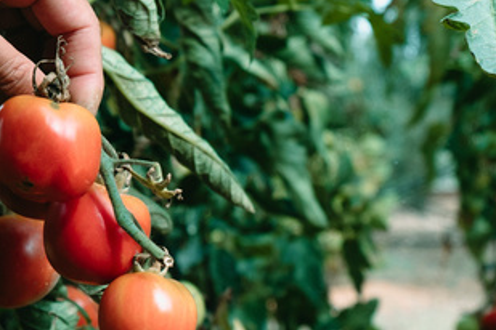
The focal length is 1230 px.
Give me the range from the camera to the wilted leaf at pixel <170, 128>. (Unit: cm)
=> 69.1 cm
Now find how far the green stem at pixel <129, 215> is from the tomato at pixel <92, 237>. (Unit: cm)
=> 2.3 cm
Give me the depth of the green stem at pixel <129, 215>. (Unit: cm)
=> 61.1 cm
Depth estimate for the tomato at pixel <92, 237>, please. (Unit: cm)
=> 61.7 cm
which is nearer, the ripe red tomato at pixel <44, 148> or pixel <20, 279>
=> the ripe red tomato at pixel <44, 148>
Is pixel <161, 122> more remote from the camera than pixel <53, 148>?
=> yep
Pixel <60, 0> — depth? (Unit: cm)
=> 61.5 cm
